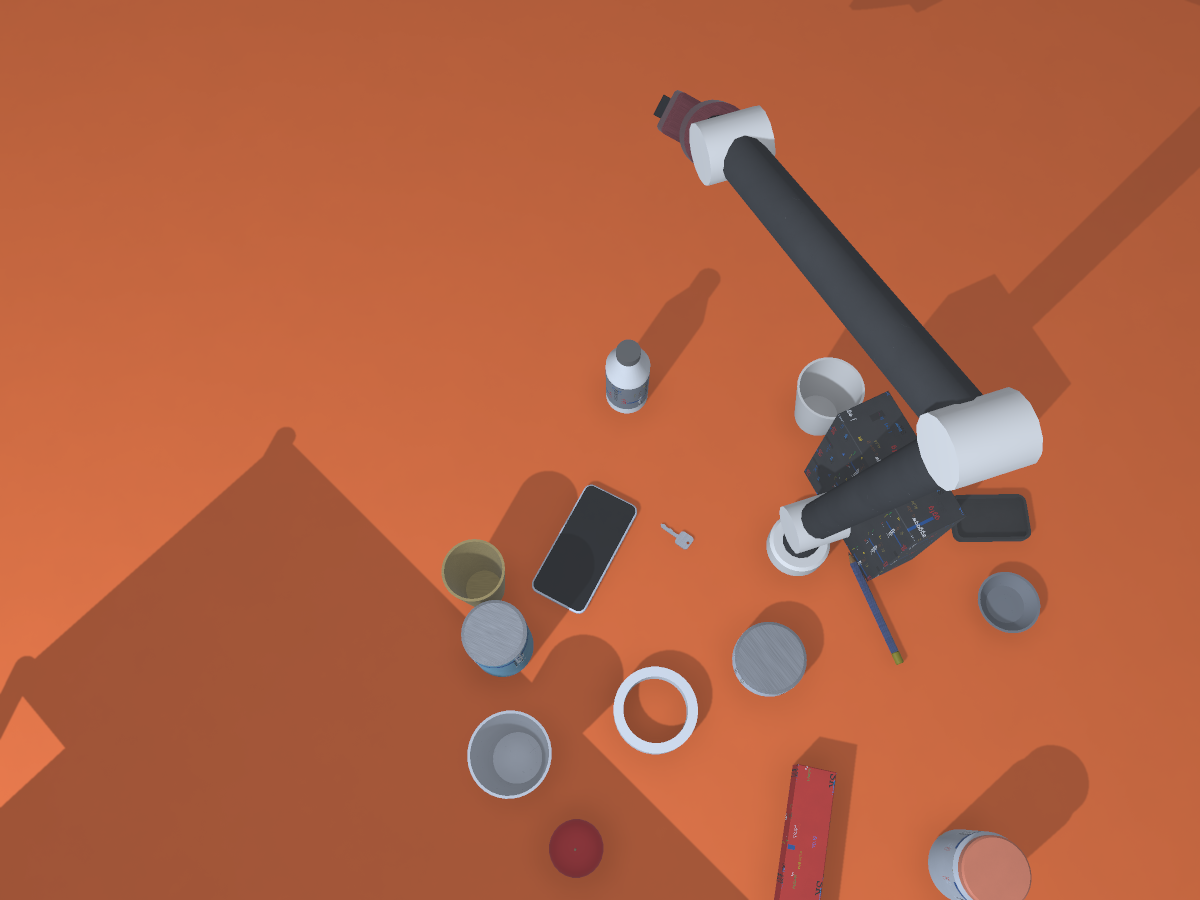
Prompt: How far is the can at pixel (769, 659) from me, looking through this camera?
A. 23.1 inches B. 11.7 inches C. 45.6 inches D. 5.9 inches
Response: C

Prompt: What's the camera's distance to the spot at (1058, 41)?
A. 129.5 inches B. 27.0 inches C. 59.1 inches D. 283.6 inches
Response: C

Prompt: Measure the straight-line distance from the tray at pixel (992, 518) to the spot at (868, 435).
A. 37.9 inches B. 11.3 inches C. 69.5 inches D. 20.7 inches
Response: B

Prompt: I want to know how far the tray at pixel (992, 518) is from the camera.
A. 49.1 inches B. 23.5 inches
Response: A

